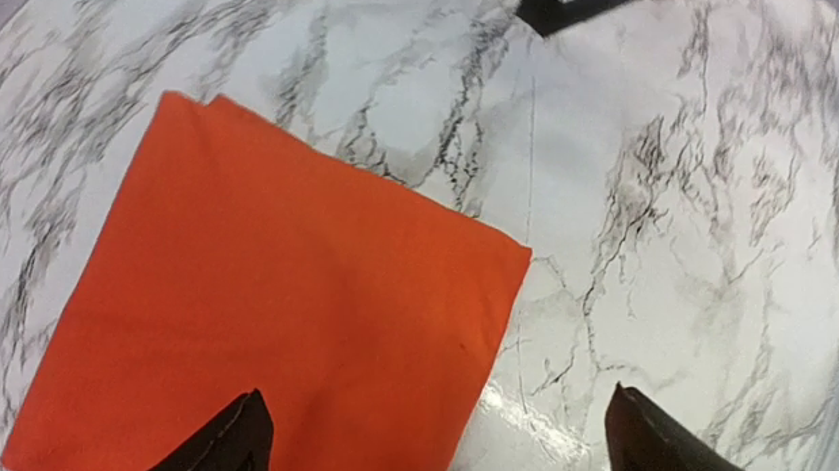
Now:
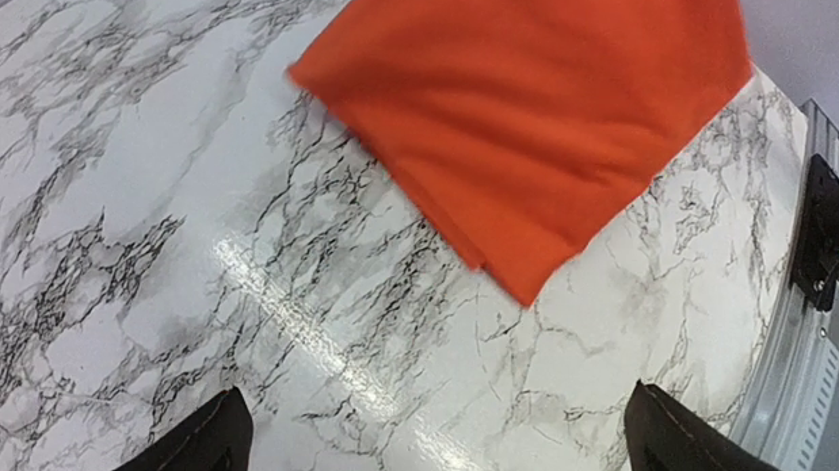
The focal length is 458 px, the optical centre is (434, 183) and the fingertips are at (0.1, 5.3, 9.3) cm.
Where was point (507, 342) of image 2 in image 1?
[559, 392]
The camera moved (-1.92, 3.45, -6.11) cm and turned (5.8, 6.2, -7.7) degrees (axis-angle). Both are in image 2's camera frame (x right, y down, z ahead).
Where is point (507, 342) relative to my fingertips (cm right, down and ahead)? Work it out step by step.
In image 1: (559, 392)
Lens distortion: too large to triangulate
Depth by eye ≈ 25.7 cm
Right of the camera ≈ 4.4 cm
Down from the camera ≈ 9.4 cm
From the fingertips = (right, down, depth) - fingertips = (4.4, 9.4, 25.7) - (0.1, 5.3, 9.3) = (4.3, 4.1, 16.4) cm
Between the fingers? no
